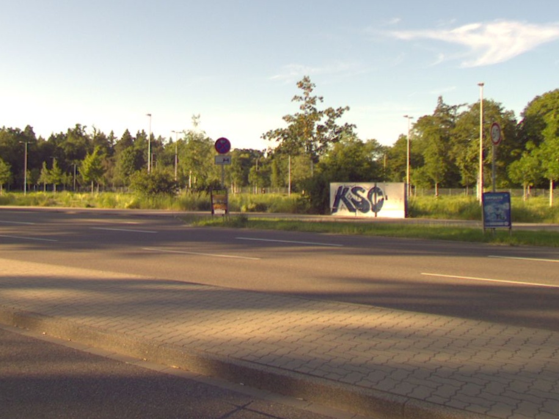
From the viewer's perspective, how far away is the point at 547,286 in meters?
9.04

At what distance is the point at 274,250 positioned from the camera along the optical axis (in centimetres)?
1349

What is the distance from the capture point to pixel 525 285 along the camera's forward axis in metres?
9.02

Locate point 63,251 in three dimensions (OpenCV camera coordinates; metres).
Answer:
(-4.70, 0.91, 12.79)

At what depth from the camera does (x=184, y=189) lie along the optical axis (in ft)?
109

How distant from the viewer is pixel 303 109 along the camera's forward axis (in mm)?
29606

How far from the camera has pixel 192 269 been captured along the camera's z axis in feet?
32.9

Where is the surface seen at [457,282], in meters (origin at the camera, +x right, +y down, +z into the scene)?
(2.46, 0.98, 9.34)

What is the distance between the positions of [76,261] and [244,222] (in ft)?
34.9

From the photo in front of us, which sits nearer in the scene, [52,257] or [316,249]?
[52,257]

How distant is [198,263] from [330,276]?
248cm

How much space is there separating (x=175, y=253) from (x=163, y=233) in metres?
5.52

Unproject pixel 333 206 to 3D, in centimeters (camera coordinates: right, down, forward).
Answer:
(226, -16, 2720)

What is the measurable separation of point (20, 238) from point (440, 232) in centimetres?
1184

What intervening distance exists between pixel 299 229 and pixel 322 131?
10.1m

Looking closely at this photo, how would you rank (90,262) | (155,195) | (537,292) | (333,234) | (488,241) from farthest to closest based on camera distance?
(155,195)
(333,234)
(488,241)
(90,262)
(537,292)

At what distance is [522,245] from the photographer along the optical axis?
52.3ft

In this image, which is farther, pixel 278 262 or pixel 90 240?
pixel 90 240

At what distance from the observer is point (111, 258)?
11.6m

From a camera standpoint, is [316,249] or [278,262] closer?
[278,262]

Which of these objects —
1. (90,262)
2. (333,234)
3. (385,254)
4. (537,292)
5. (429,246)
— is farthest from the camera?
(333,234)

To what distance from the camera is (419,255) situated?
42.0ft

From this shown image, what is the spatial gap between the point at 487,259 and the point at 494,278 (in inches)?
109
